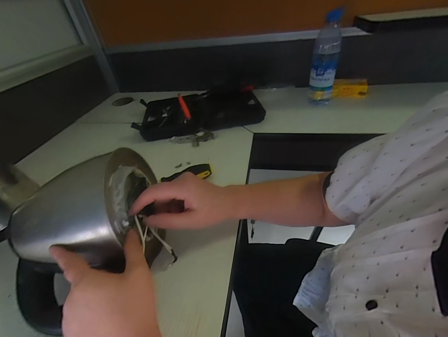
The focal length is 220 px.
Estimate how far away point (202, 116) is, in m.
0.61
